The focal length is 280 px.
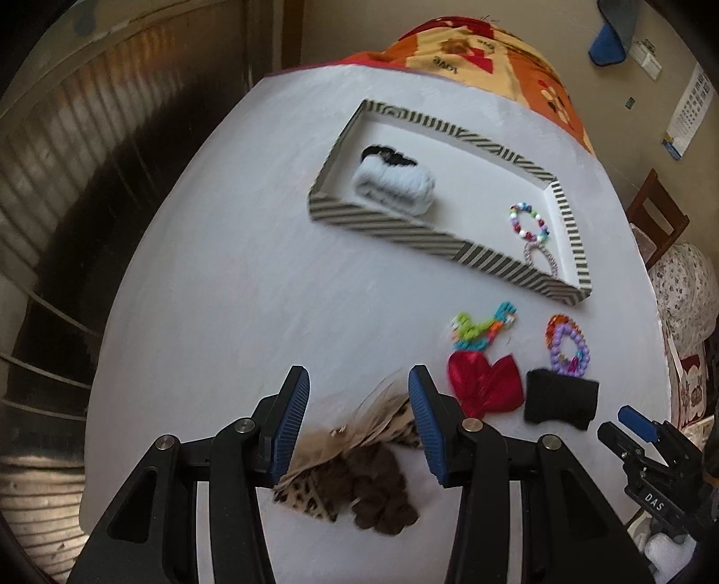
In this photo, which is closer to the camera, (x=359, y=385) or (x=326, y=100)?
(x=359, y=385)

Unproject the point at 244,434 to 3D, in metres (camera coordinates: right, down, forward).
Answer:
(-0.034, 0.040, 0.071)

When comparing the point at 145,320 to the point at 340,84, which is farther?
the point at 340,84

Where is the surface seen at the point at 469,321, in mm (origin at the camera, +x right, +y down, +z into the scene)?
(94, 18, 223)

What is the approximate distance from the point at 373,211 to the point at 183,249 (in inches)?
7.21

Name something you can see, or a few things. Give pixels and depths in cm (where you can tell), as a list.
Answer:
- black band (561, 399)
- leopard bow (303, 495): 15.0 cm
- white scrunchie (395, 186): 24.6 cm
- black hair tie (385, 155)
- red bow (485, 389): 19.6 cm
- colourful bead clip (483, 330): 22.4 cm

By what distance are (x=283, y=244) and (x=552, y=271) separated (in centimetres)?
30.9

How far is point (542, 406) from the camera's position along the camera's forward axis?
19.4cm

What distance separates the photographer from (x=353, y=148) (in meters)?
0.310

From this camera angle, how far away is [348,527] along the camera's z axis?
156 millimetres

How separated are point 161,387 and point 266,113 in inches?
15.02

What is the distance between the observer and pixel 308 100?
343 mm

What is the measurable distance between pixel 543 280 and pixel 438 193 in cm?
15.7

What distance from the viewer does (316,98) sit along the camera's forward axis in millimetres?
345

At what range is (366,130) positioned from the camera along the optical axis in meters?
0.335

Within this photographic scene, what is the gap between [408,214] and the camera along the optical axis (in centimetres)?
27.6

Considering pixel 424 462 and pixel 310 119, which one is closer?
pixel 424 462

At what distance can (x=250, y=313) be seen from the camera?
212mm
